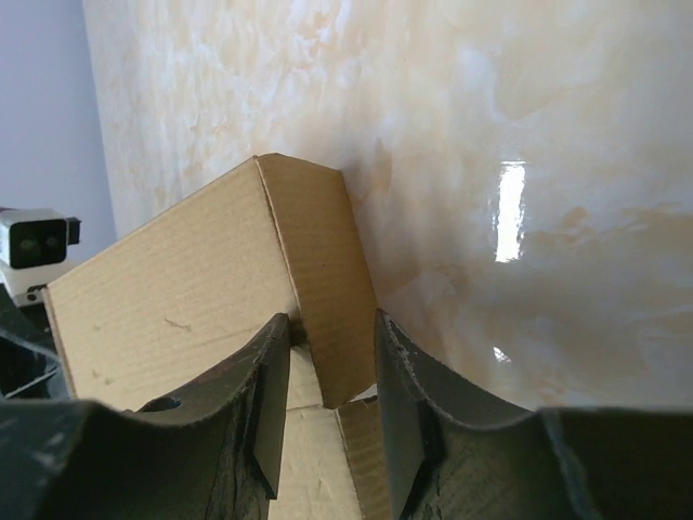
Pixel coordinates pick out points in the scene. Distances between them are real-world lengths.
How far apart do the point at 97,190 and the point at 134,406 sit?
646 millimetres

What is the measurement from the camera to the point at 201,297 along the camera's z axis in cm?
17.0

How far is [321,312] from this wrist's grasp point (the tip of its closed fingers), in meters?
0.006

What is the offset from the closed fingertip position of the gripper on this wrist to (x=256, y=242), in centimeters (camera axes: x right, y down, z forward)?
(-2.8, -2.8, 0.2)

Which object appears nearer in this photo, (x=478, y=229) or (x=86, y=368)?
(x=478, y=229)

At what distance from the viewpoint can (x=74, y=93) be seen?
68.3cm

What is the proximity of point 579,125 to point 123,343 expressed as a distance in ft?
0.684

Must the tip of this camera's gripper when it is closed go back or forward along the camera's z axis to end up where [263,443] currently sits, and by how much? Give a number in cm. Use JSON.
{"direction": "back", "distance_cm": 6.1}

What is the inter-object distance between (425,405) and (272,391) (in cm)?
3.6

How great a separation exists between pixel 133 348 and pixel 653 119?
214 millimetres

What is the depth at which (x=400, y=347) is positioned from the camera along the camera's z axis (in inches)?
4.30

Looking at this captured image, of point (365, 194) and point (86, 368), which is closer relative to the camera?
point (365, 194)

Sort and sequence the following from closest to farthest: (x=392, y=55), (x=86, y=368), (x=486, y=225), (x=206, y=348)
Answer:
(x=486, y=225) → (x=392, y=55) → (x=206, y=348) → (x=86, y=368)

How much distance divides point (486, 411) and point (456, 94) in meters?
0.102

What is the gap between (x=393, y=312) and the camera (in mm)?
175

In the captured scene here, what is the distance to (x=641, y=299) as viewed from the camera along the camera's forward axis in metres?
0.101

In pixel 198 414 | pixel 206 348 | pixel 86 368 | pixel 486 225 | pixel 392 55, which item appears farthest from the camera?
pixel 86 368

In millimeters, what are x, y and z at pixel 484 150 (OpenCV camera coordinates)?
(42, -35, 129)

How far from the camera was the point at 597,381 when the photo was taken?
4.44 inches

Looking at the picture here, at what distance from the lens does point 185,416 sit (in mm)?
63

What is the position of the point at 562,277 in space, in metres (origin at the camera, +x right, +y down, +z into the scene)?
(0.059, 0.004, 0.116)

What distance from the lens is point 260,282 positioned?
0.498ft

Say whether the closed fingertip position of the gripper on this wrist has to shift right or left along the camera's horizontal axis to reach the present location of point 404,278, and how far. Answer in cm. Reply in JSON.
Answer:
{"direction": "right", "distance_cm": 2.6}

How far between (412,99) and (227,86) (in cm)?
16.5

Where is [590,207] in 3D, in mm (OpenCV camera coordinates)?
(62, -14, 107)

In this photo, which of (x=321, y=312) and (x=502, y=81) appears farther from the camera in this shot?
(x=321, y=312)

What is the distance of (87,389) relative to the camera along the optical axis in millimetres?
231
